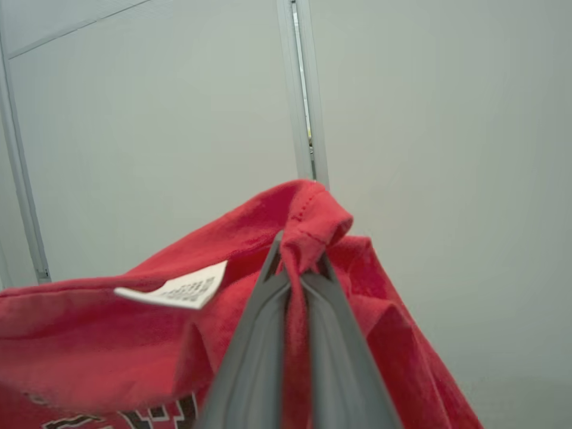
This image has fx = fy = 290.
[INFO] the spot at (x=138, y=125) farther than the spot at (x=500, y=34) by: 23 cm.
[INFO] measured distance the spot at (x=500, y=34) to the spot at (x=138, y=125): 90 cm.
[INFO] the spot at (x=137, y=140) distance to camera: 82 cm.
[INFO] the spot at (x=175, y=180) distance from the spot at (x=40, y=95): 55 cm.
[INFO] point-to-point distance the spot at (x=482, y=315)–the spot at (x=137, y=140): 100 cm.
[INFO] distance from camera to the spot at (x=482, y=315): 67 cm.
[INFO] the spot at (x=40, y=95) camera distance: 89 cm.
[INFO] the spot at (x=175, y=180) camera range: 81 cm.
